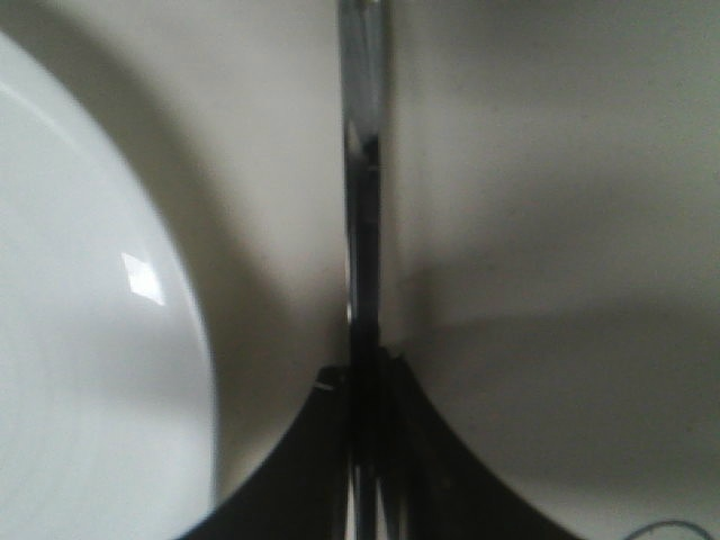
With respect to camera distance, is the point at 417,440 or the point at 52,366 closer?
the point at 417,440

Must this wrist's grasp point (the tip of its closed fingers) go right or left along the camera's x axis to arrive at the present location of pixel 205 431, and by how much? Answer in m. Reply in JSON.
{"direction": "left", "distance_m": 0.037}

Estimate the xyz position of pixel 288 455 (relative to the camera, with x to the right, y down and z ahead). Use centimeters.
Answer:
(-1.0, 2.9, 8.0)

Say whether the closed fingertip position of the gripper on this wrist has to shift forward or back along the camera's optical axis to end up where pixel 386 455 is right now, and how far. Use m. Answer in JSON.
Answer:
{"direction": "back", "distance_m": 0.036}

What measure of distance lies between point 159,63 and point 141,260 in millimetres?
42

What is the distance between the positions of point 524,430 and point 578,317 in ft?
0.095

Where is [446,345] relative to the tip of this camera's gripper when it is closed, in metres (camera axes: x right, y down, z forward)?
(0.017, -0.012, 0.009)

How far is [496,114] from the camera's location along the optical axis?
0.380 ft

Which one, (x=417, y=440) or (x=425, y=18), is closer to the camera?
(x=417, y=440)

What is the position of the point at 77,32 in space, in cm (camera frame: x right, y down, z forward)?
(-5.9, -4.7, 11.7)

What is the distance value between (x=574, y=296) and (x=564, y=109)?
1.56 inches

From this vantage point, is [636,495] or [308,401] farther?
[636,495]

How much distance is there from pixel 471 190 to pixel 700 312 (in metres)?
0.055

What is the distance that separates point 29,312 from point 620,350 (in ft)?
0.441

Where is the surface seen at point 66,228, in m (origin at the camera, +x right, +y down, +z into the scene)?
(-0.064, -0.006, 0.124)

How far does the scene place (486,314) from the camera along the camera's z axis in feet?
0.405

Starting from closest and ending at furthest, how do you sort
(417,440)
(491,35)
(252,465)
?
(417,440) → (491,35) → (252,465)

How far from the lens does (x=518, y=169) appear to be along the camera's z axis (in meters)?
0.117

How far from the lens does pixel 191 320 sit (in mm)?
118

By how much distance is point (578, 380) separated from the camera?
0.124m

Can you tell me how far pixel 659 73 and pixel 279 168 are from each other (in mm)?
80

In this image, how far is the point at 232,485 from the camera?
136 millimetres

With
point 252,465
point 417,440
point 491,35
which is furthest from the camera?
point 252,465

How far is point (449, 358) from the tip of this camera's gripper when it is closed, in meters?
0.022

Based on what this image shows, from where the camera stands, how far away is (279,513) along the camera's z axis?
66 mm

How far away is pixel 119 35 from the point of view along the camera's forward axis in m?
0.118

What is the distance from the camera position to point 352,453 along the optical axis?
0.080 m
